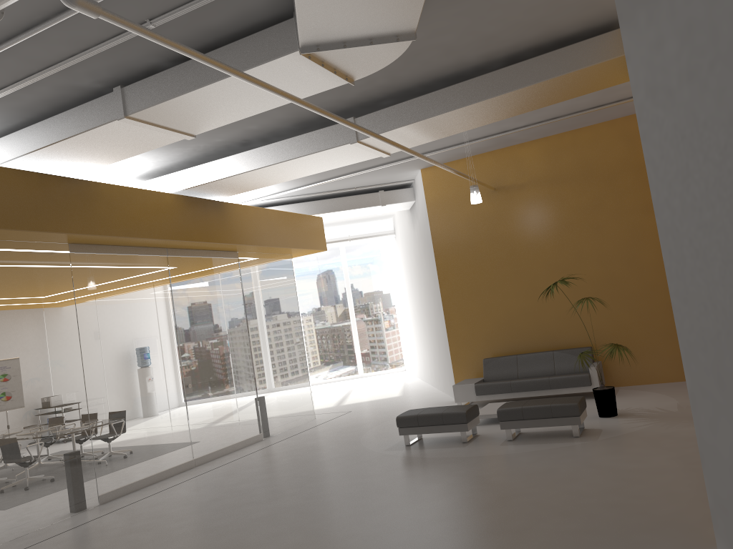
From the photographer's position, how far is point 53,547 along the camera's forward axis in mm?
6260

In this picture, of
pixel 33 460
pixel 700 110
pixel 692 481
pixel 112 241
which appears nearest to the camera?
pixel 700 110

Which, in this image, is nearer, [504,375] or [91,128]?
[91,128]

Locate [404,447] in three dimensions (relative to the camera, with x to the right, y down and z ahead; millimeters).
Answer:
(502, 2317, 8472)

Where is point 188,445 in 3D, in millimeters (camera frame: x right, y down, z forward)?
(-2609, 2515, 9312)

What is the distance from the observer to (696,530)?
432 centimetres

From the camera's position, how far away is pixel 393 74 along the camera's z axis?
24.0 ft

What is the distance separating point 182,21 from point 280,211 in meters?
6.34

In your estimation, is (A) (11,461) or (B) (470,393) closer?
(A) (11,461)

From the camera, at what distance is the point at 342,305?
20103mm

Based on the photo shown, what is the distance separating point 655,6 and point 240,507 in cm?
586

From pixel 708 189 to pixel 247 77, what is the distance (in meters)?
3.37

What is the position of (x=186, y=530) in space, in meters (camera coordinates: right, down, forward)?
(-1.75, 2.49, 6.18)

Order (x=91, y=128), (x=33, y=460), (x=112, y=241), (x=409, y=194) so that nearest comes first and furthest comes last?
(x=91, y=128), (x=33, y=460), (x=112, y=241), (x=409, y=194)

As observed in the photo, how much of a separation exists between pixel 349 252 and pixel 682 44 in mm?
16848

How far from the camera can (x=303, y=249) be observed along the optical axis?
12.3 m

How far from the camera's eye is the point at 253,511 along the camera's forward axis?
648 centimetres

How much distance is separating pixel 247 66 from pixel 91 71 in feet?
5.35

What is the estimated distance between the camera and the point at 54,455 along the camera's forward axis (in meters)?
7.38

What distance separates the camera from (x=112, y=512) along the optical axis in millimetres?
7322

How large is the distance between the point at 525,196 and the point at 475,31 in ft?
17.6

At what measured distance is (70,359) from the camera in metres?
7.78

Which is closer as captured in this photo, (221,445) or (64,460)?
(64,460)
